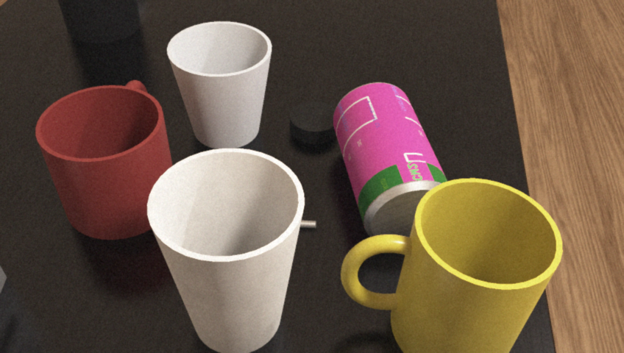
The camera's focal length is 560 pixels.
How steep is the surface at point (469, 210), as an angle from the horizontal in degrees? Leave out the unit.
90

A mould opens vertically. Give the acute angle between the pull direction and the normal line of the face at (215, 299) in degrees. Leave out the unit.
84

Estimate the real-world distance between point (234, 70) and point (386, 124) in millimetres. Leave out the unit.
161

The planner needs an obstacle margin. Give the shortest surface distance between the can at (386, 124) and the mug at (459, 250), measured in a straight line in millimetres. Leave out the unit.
26

